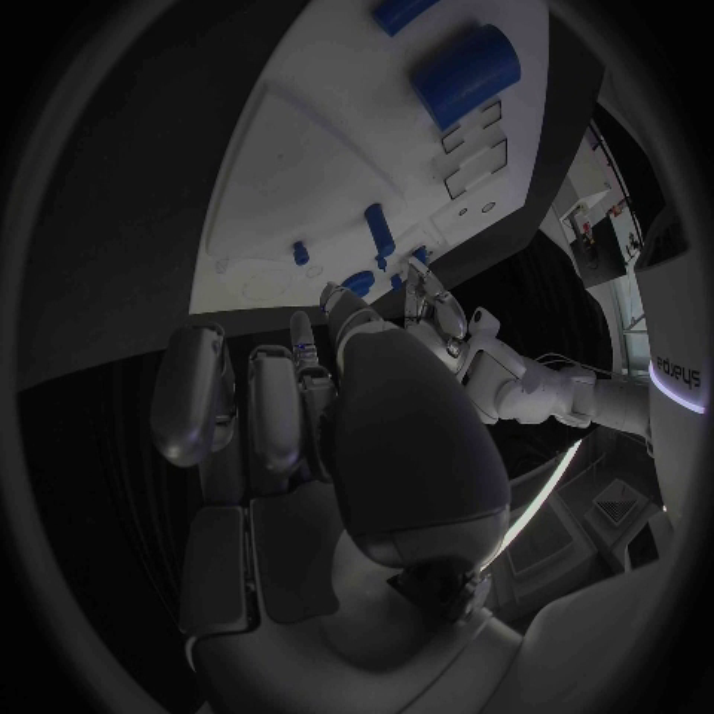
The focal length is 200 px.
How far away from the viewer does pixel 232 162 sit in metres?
0.08

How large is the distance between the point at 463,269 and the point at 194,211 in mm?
618

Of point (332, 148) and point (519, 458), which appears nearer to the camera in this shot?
point (332, 148)

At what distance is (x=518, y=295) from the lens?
110.7cm

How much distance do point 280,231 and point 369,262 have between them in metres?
0.17

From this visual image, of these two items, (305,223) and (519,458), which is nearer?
(305,223)

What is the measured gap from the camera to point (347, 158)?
107mm

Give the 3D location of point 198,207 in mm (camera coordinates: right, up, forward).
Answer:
(-113, 88, 105)

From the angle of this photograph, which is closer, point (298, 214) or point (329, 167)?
point (329, 167)

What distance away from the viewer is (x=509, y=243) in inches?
16.52

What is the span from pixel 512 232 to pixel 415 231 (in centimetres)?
34.2

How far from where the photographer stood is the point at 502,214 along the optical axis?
0.832 ft

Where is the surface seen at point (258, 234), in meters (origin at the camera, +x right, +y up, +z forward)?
(-0.073, 0.076, 0.134)

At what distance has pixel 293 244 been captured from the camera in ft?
0.54

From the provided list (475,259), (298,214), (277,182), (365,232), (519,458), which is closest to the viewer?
(277,182)

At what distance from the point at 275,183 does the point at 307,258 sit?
0.220 feet

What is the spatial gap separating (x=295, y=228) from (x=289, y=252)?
28 mm

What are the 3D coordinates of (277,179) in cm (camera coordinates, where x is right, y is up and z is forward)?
(-4.7, 8.9, 10.1)

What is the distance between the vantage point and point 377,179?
133mm

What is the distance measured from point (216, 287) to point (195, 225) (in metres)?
0.08

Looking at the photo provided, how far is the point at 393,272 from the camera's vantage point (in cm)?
36.2

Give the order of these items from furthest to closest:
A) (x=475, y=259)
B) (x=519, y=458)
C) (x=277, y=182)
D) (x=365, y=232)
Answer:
(x=519, y=458) > (x=475, y=259) > (x=365, y=232) > (x=277, y=182)

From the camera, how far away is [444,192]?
18.5 cm
